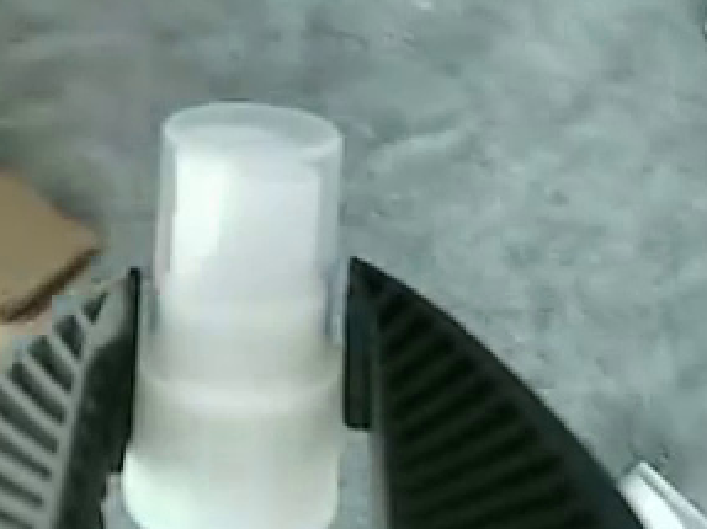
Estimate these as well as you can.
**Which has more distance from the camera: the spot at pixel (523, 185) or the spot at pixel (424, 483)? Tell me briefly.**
The spot at pixel (523, 185).

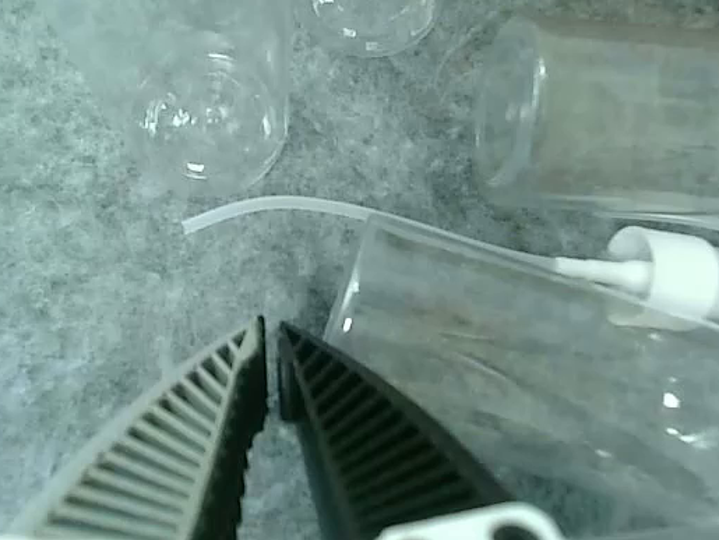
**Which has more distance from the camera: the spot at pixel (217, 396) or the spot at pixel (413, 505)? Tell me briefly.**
The spot at pixel (217, 396).

